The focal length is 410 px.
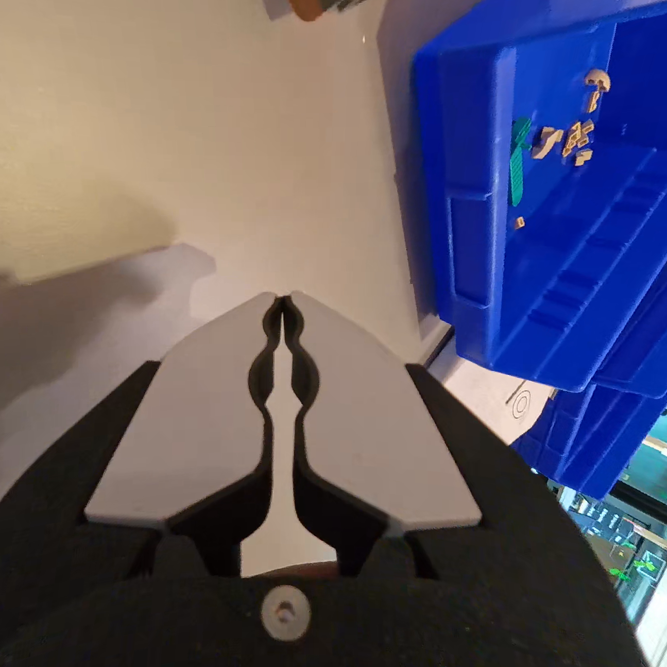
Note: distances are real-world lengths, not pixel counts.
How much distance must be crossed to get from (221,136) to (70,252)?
6.6cm

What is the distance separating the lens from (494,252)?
0.764ft

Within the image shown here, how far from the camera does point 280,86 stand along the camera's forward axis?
6.08 inches

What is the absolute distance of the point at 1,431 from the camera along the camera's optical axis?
124 millimetres

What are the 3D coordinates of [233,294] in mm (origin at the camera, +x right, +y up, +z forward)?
(-45, 17, 175)

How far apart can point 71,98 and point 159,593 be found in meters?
0.12

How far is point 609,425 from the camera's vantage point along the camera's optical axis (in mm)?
658

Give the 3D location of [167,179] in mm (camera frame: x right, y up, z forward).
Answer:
(-58, 53, 135)

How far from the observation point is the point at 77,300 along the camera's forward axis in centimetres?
12.7

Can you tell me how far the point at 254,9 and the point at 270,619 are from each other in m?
0.17

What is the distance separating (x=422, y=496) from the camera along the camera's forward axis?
0.07m

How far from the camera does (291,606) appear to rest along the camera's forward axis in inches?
2.06

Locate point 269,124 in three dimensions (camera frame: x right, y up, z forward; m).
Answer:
(-0.026, 0.081, 0.157)

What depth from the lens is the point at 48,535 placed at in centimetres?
5.6

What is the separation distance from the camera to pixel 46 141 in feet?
0.34
